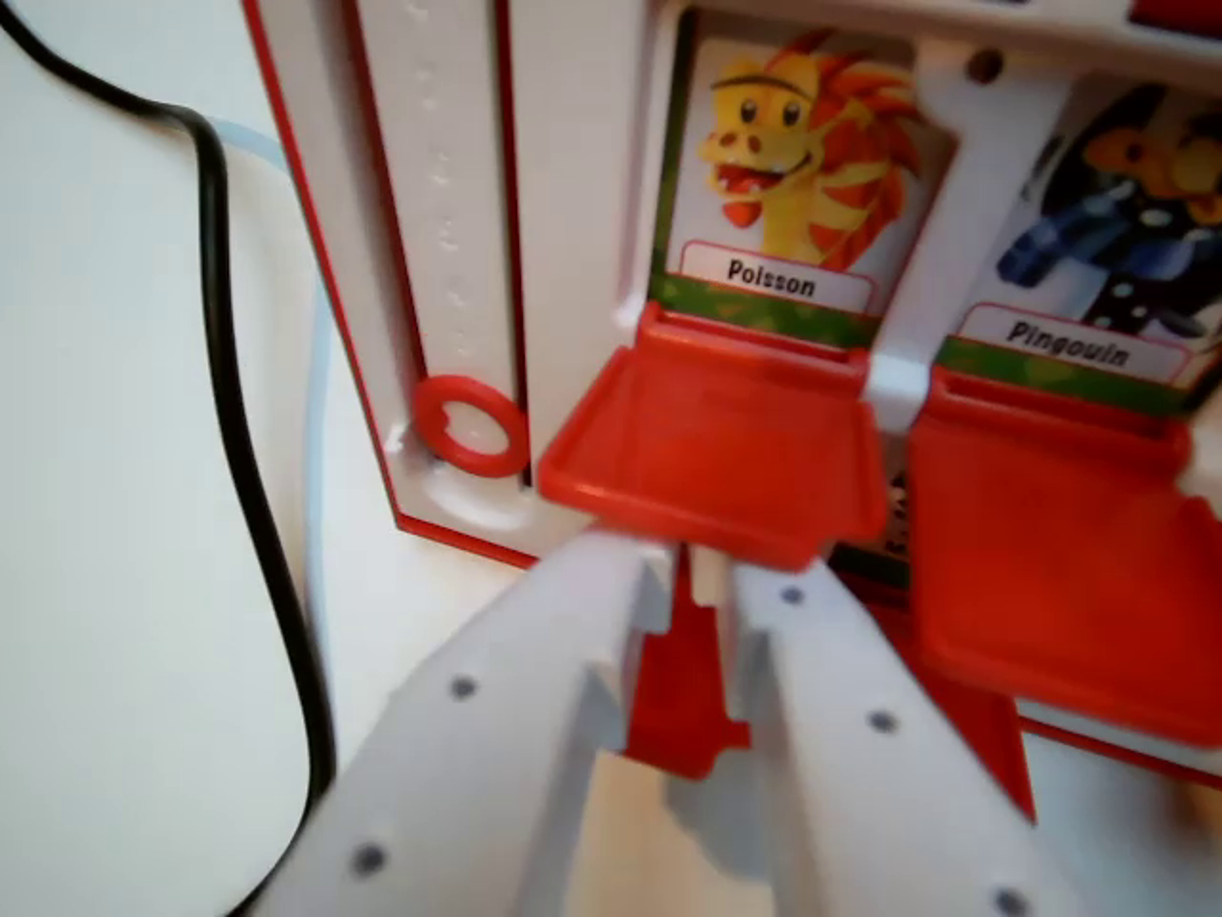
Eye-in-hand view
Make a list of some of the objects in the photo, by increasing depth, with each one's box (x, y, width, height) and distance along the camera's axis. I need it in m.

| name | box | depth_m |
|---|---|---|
| cartoon animal card | [939, 75, 283, 340] | 0.064 |
| cartoon animal card | [651, 11, 302, 337] | 0.065 |
| black cable | [0, 0, 336, 848] | 0.128 |

